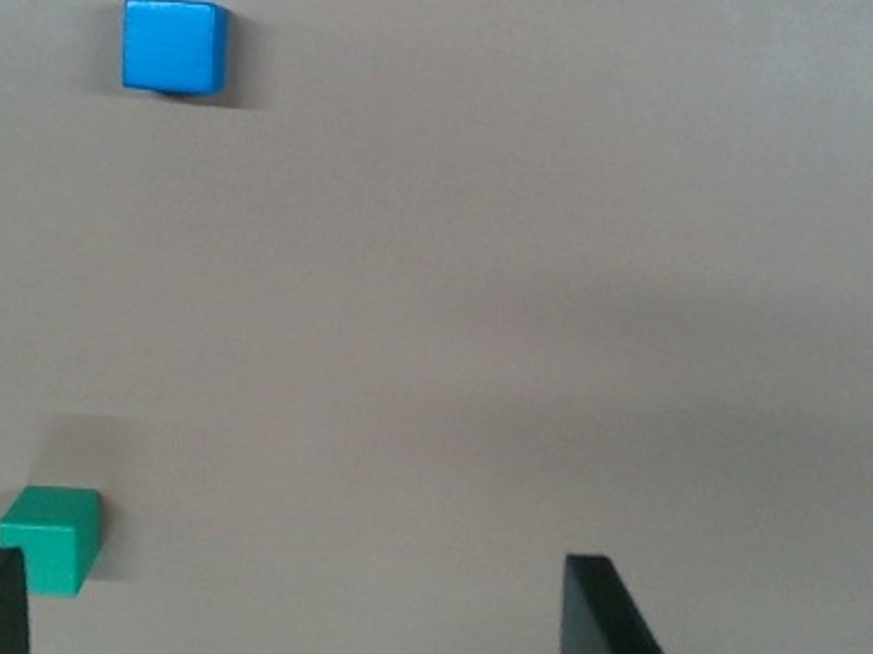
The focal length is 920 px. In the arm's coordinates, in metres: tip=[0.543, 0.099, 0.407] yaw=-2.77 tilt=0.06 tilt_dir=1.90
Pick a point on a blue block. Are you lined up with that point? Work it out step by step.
Blue block: pixel (173, 38)
Going straight down, the gripper lands at: (342, 223)
Gap right in the image ≈ -0.090 m
Gap up in the image ≈ 0.110 m
Image right, in the arm's axes = (cos(yaw), sin(yaw)) = (cos(-2.77), sin(-2.77)) = (-0.932, -0.363)
Image up, in the arm's axes = (-sin(yaw), cos(yaw)) = (0.363, -0.932)
Move = gap right × image right + gap up × image up = -0.090 × (-0.932, -0.363) + 0.110 × (0.363, -0.932) = (0.124, -0.070) m
Target = tip + move = (0.543, 0.099) + (0.124, -0.070) = (0.667, 0.029) m
Distance to move = √(0.124² + (-0.070)²) = 0.142 m
Lined up (within 0.02 m)? 0.142 ≥ 0.02, so no
